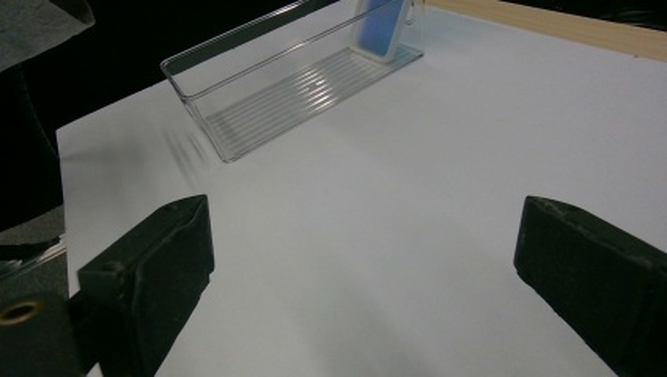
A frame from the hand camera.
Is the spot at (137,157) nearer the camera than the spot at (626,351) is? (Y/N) N.
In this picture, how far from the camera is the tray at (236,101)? 38.9 cm.
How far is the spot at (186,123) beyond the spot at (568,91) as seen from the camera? 9.0 cm.
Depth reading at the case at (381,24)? 37.3 cm.
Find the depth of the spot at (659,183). 21.4 cm.
